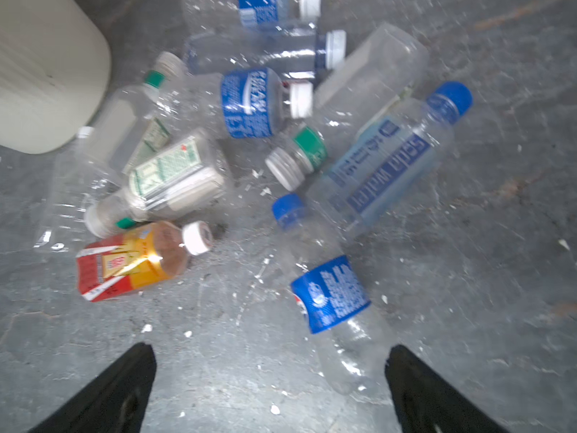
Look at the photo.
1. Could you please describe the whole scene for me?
Several plastic bottles, mostly clear, lie scattered on a worn grey floor with pale specks. A rounded off-white object is partly visible in the upper left corner. Two dark gripper fingers reach in from the bottom edge.
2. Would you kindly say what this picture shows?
It shows a group of plastic bottles lying on a speckled floor, with two dark gripper fingers at the bottom edge.
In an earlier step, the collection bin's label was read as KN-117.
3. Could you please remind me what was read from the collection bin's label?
The collection bin's label was read as KN-117.
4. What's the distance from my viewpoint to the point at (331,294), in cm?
Estimated at 18.7 cm.
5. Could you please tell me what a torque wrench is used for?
A torque wrench is used to tighten a bolt or nut to a set torque.
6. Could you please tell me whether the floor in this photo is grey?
Yes, it is grey.
